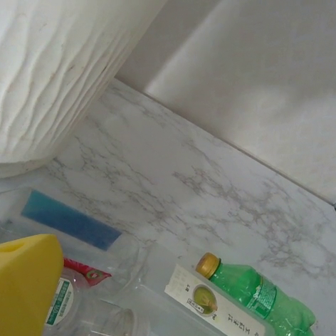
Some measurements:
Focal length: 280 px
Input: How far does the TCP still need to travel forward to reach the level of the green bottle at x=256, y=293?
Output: About 14 centimeters.
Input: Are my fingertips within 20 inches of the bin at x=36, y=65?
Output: Yes.
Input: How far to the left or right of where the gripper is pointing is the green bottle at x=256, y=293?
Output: Probably 6 centimeters to the right.
